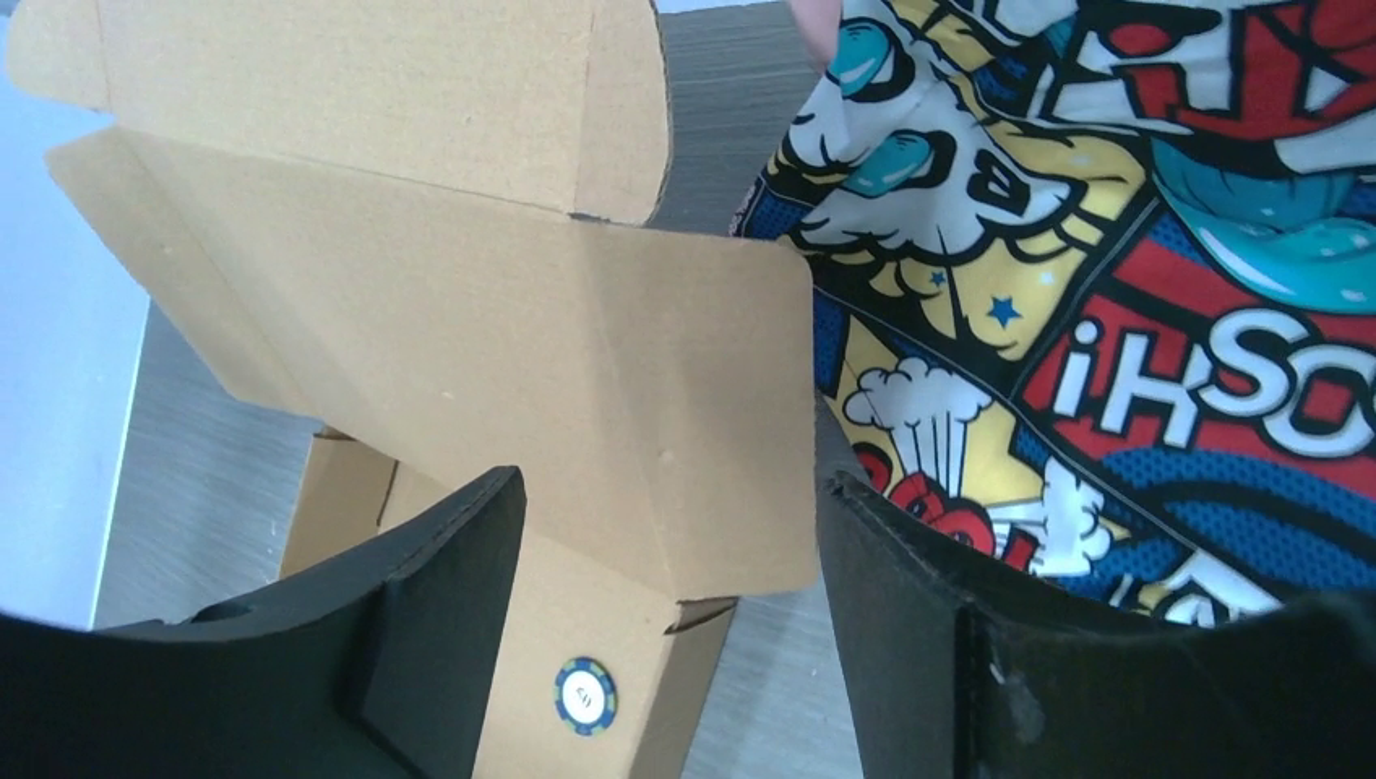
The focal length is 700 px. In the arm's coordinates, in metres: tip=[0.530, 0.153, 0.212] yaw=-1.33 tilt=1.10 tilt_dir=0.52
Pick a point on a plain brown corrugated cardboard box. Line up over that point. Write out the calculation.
Plain brown corrugated cardboard box: pixel (365, 185)
Going straight down, the gripper lands at: (799, 492)
Gap right in the image ≈ -0.109 m
Gap up in the image ≈ 0.094 m
Image right, in the arm's axes = (cos(yaw), sin(yaw)) = (cos(-1.33), sin(-1.33)) = (0.238, -0.971)
Image up, in the arm's axes = (-sin(yaw), cos(yaw)) = (0.971, 0.238)
Move = gap right × image right + gap up × image up = -0.109 × (0.238, -0.971) + 0.094 × (0.971, 0.238) = (0.065, 0.128) m
Goal = tip + move = (0.530, 0.153) + (0.065, 0.128) = (0.595, 0.281) m
Distance to move = √(0.065² + 0.128²) = 0.144 m
Lined up to begin with (within 0.02 m)? 0.144 ≥ 0.02, so no
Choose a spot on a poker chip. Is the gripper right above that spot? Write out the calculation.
Poker chip: pixel (584, 690)
Going straight down, the gripper lands at: (799, 492)
Gap right in the image ≈ -0.157 m
Gap up in the image ≈ -0.103 m
Image right, in the arm's axes = (cos(yaw), sin(yaw)) = (cos(-1.33), sin(-1.33)) = (0.238, -0.971)
Image up, in the arm's axes = (-sin(yaw), cos(yaw)) = (0.971, 0.238)
Move = gap right × image right + gap up × image up = -0.157 × (0.238, -0.971) + (-0.103) × (0.971, 0.238) = (-0.137, 0.128) m
Goal = tip + move = (0.530, 0.153) + (-0.137, 0.128) = (0.393, 0.281) m
Distance to move = √((-0.137)² + 0.128²) = 0.187 m
Lined up (within 0.02 m)? 0.187 ≥ 0.02, so no
